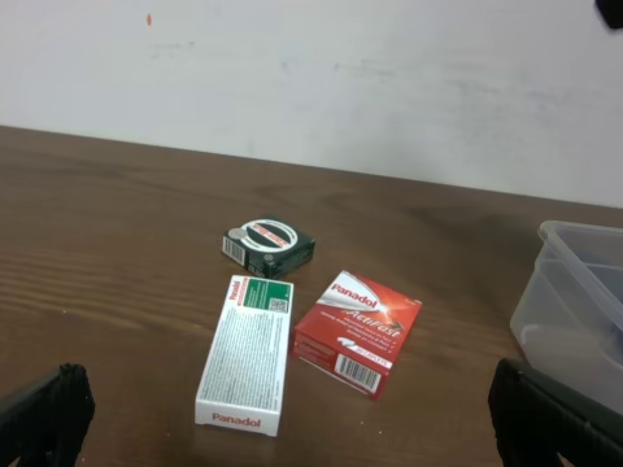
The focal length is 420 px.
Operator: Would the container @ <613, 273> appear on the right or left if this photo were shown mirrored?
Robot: left
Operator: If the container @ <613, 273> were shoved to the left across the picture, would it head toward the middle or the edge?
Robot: the middle
